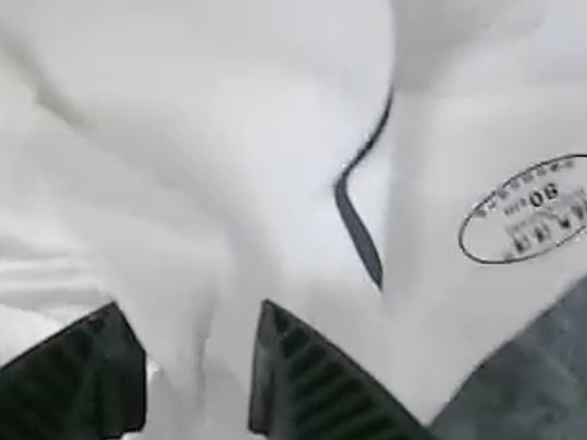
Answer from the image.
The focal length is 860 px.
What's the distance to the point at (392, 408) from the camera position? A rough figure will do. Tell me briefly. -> It's 109 millimeters away.
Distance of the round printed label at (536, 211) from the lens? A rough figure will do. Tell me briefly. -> The round printed label at (536, 211) sits about 170 millimeters away.
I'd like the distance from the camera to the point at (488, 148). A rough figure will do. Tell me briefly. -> I'd say 161 millimeters.
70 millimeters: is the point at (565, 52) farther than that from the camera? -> yes
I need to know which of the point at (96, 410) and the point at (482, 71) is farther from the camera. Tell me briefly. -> That's the point at (482, 71).
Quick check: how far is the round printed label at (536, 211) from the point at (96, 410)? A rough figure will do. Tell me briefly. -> 95 millimeters
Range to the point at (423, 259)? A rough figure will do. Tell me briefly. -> Around 167 millimeters.
